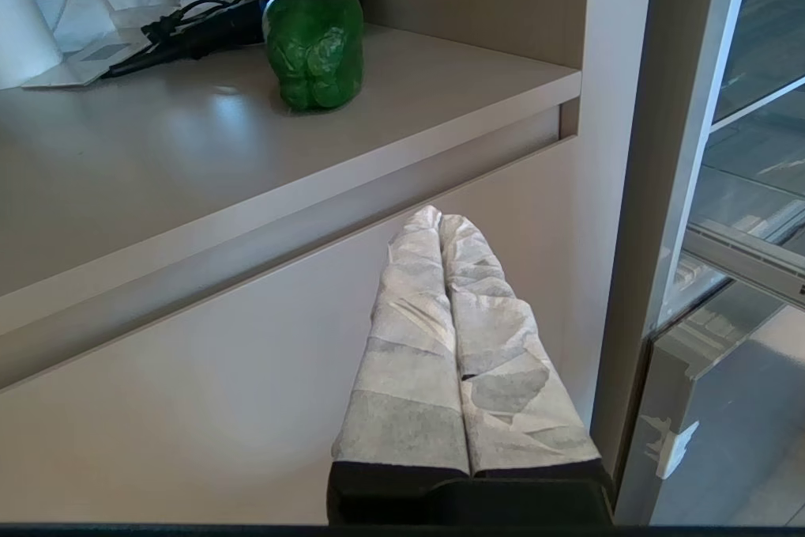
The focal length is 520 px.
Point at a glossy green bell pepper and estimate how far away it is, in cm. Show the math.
Location: (314, 47)
Endpoints: (266, 49), (362, 46)
Span in pixels = √((362 − 266)² + (49 − 46)²) = 96 px
True span ≈ 6.6 cm
Distance from the camera = focal length × true span / span in pixels = 520 × 6.6 / 96 = 35.8 cm
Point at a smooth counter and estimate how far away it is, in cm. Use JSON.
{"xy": [86, 172], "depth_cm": 34.2}
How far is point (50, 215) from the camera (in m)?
0.29
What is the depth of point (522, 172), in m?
0.38
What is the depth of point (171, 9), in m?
0.65
